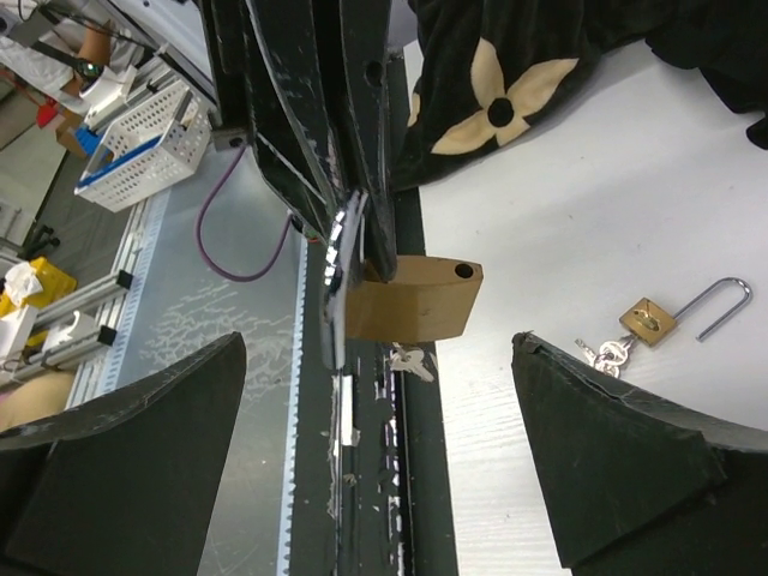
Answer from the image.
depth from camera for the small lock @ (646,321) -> 347 mm
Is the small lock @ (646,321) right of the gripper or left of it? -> Right
